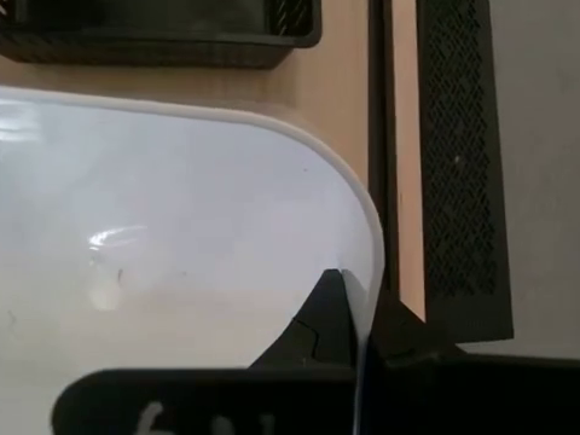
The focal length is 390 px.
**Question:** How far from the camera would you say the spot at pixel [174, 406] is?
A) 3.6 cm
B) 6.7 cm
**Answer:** A

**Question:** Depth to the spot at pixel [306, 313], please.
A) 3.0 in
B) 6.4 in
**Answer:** A

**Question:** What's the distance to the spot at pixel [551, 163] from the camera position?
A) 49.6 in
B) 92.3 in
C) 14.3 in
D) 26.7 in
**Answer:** A

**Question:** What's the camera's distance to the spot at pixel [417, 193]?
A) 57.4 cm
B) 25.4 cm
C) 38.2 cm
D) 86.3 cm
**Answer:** B

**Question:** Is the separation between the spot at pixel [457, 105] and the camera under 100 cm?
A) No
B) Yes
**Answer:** B

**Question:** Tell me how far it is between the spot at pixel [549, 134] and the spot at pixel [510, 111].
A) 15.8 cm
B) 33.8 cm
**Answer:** A

